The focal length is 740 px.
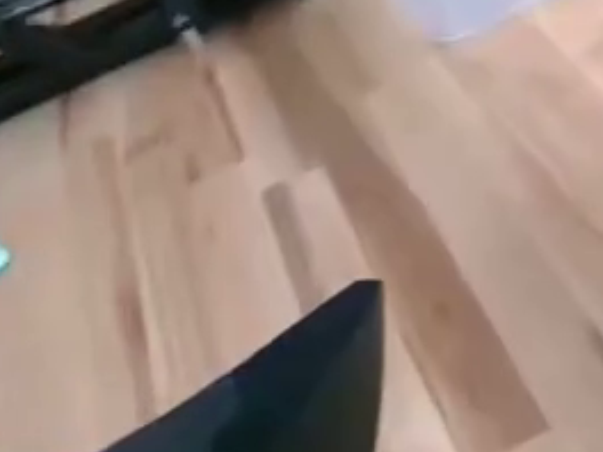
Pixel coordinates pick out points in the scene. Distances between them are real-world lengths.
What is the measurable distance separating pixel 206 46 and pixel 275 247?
239 mm

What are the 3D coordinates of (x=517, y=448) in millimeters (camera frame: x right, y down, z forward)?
(96, 99, 322)

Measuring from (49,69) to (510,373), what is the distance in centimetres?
47.1

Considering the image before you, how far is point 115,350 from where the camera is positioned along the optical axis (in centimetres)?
45.1

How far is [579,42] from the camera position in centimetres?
46.5

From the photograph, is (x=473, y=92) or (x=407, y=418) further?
(x=473, y=92)

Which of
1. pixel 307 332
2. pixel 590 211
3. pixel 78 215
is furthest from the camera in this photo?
pixel 78 215

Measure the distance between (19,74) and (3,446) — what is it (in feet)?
1.110

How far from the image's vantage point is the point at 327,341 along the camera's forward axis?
0.084 metres

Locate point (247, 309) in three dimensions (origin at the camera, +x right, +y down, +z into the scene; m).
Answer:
(-0.028, 0.046, 0.432)

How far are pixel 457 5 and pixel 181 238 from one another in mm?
240

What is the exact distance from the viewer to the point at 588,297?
352mm

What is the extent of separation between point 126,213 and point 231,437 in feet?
1.557

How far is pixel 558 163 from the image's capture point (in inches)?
16.13

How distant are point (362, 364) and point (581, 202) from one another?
0.334 metres

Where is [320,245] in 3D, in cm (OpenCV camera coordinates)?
(1.3, 1.1, 44.1)

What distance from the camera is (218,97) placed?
573 millimetres

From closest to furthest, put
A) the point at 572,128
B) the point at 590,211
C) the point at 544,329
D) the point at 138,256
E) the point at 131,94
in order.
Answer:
the point at 544,329, the point at 590,211, the point at 572,128, the point at 138,256, the point at 131,94

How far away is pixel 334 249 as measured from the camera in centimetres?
43.5

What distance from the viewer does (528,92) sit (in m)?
0.454

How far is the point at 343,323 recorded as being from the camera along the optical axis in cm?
9.0

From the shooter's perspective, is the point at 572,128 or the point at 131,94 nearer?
the point at 572,128

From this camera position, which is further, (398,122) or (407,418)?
(398,122)
